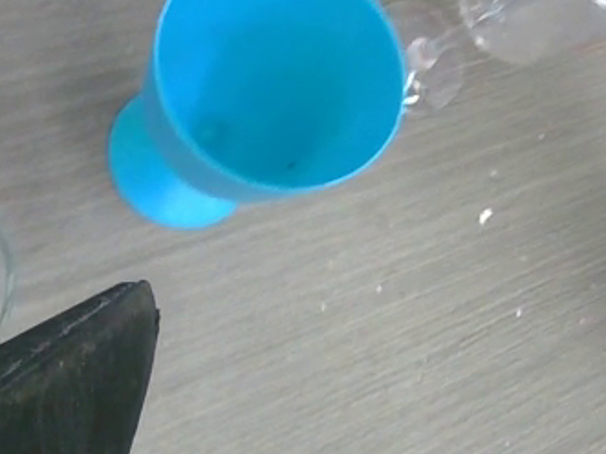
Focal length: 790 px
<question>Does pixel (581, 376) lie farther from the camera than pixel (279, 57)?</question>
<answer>Yes.</answer>
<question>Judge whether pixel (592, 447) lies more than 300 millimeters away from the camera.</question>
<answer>Yes.</answer>
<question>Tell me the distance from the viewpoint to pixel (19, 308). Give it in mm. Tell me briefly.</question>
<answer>The distance from the camera to pixel (19, 308) is 383 millimeters.</answer>
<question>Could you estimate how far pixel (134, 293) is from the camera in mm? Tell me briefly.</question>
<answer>Pixel (134, 293) lies at roughly 144 millimeters from the camera.</answer>
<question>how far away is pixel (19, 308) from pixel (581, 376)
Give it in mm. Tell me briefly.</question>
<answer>As the crow flies, pixel (581, 376) to pixel (19, 308) is 328 millimeters.</answer>
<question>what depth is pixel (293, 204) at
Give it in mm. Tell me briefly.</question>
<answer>Along the camera's viewing axis, pixel (293, 204) is 431 millimeters out.</answer>
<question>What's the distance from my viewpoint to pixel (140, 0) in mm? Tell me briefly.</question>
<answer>Measured from the camera, pixel (140, 0) is 410 millimeters away.</answer>
